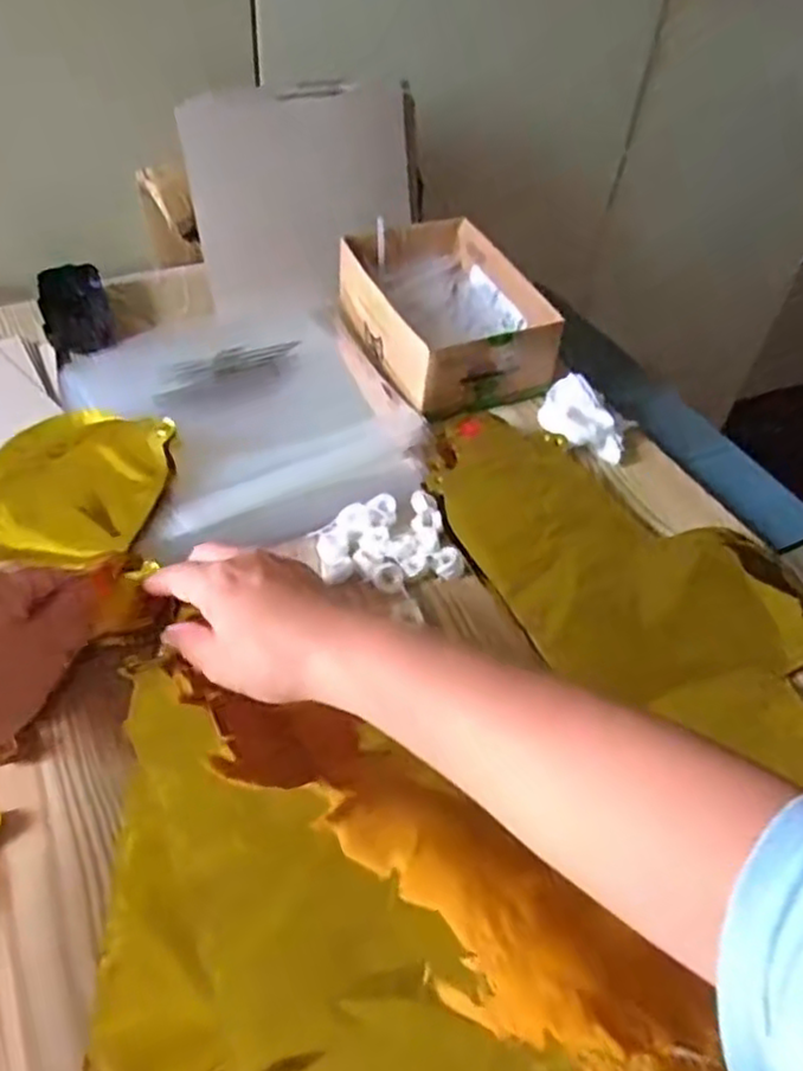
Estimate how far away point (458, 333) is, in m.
0.61
